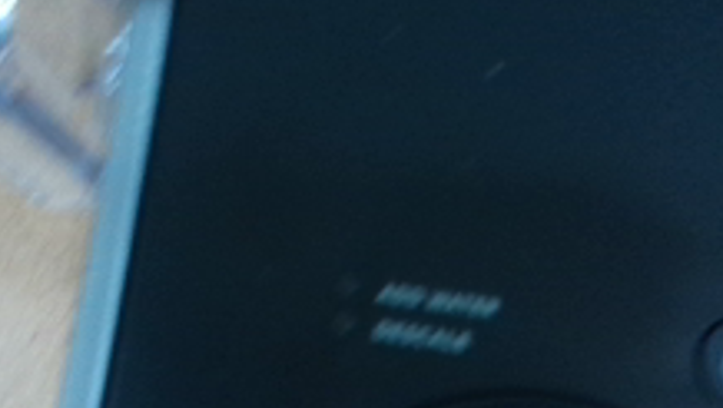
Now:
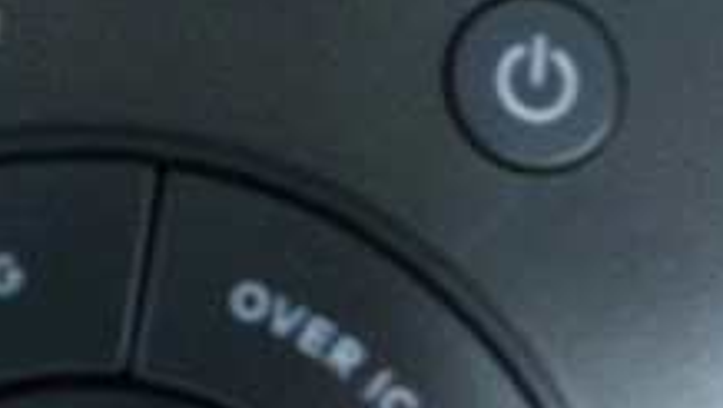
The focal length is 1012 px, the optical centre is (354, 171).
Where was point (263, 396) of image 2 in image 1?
out of view
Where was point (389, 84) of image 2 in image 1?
[667, 365]
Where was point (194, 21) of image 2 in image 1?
[564, 334]
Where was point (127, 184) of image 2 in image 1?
out of view
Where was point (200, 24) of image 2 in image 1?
[568, 335]
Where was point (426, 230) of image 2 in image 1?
out of view
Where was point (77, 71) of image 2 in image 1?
[509, 361]
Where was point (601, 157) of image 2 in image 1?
out of view
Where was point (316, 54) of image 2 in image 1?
[628, 350]
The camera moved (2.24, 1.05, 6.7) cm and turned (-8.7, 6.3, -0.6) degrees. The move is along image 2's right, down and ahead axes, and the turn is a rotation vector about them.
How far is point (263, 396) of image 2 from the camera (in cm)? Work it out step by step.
In image 1: out of view, so can't triangulate
Estimated depth ≈ 6.2 cm
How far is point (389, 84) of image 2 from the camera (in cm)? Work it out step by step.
In image 1: (667, 365)
Lens distortion: small
Corrected for the turn = (667, 365) rotated by (8.7, -6.3, 0.6) degrees = (543, 208)
Shift in x = 543 − 389 = 154 px
Pixels from centre = 543 − 354 = 189 px
Depth = (focal length × move right − pixels from centre × move ahead) / shift = (1012 × 2.24 − 189 × 6.7) / 154 = (2266.88 − 1266.3) / 154 = 1000.58 / 154 = 6.5 cm
